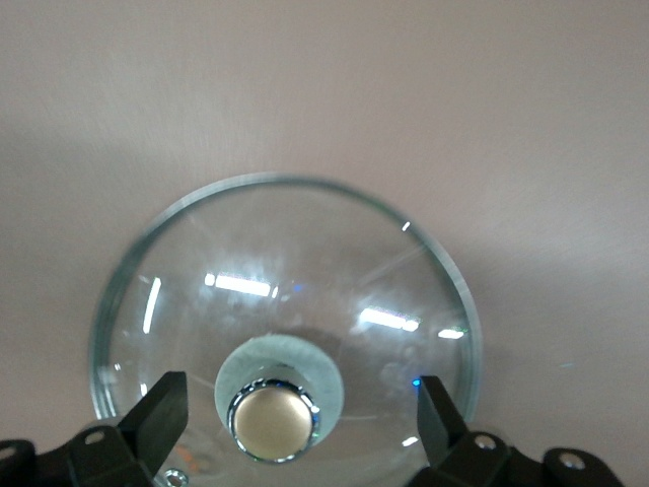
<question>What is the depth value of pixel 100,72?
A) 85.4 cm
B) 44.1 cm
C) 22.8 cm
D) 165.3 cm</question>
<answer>C)</answer>
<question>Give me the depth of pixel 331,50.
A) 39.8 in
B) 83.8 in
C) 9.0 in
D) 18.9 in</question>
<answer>C)</answer>
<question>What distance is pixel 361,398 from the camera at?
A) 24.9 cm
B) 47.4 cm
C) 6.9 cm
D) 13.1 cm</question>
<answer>A)</answer>
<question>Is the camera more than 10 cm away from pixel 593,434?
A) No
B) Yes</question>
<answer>B)</answer>
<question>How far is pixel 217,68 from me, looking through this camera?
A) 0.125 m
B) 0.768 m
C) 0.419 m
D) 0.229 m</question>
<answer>D)</answer>
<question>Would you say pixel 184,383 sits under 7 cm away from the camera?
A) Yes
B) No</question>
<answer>B)</answer>
